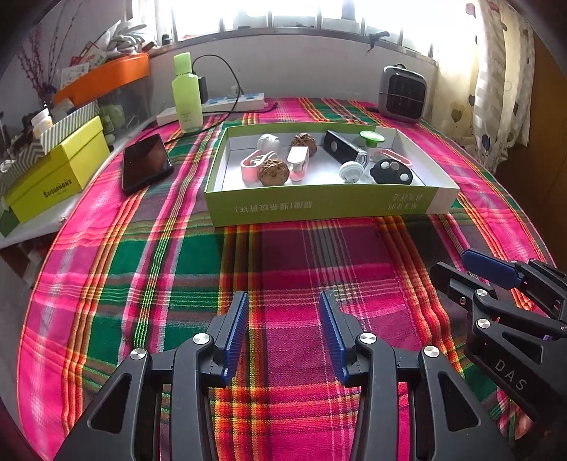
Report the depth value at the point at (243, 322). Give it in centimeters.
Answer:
10.1 centimeters
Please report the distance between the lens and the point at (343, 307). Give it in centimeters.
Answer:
13.2 centimeters
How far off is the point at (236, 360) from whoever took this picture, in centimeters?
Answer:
8.0 centimeters
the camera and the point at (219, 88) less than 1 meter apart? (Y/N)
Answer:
Y
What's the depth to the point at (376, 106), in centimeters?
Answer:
46.9 centimeters
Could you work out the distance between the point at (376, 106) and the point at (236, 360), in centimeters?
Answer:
62.7 centimeters
